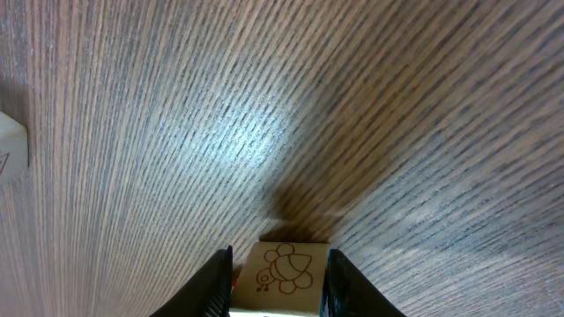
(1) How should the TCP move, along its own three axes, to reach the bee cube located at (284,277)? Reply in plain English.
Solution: It's 0.2 cm right, 0.5 cm down and 0.2 cm back.
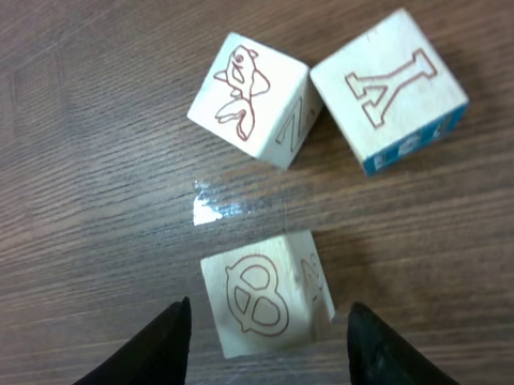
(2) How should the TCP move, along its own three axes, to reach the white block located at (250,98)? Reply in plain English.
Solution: It's 0.6 cm left, 5.3 cm up and 3.4 cm forward.
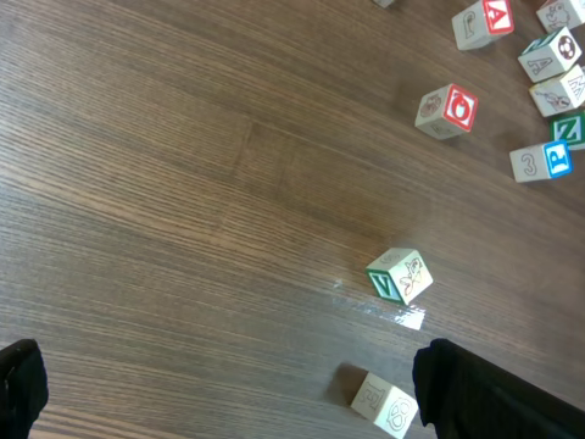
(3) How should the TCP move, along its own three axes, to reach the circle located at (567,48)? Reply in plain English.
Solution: It's 29.5 cm right, 5.7 cm up and 31.0 cm forward.
